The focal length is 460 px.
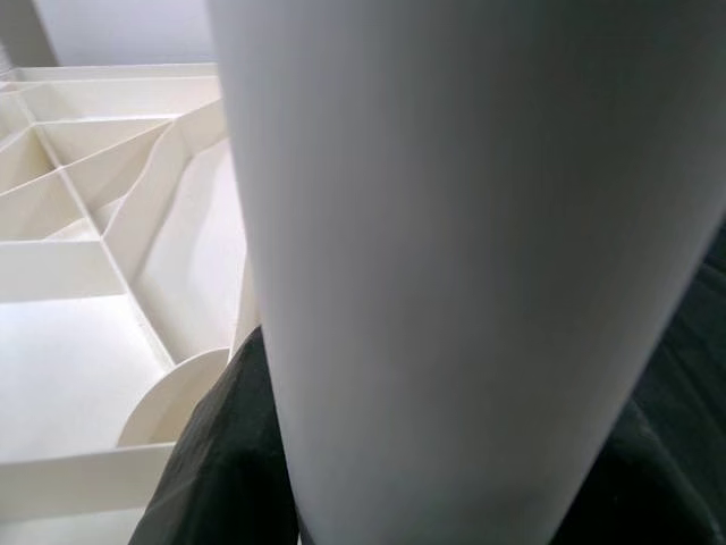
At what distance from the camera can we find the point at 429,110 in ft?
0.143

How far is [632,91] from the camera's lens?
4.0cm

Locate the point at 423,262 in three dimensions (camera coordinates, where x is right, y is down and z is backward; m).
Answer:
(0.007, -0.001, -0.050)

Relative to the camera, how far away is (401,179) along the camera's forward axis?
0.154ft

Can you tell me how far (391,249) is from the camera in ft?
0.165

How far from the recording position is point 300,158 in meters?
0.052

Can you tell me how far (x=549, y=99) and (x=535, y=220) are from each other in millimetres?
11

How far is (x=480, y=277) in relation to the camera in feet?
0.162

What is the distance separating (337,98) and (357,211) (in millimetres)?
12

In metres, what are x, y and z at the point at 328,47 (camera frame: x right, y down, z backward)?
(-0.003, -0.022, -0.045)

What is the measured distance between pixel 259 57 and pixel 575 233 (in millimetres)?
38

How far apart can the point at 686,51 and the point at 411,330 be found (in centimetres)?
3.7

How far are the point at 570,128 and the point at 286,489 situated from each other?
55 mm

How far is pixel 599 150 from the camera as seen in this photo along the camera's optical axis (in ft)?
0.141

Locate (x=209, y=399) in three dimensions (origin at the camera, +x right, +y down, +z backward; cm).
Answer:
(-2.3, 1.9, -6.8)

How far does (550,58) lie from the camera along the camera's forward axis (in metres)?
0.040

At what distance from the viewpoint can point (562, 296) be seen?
0.049 metres
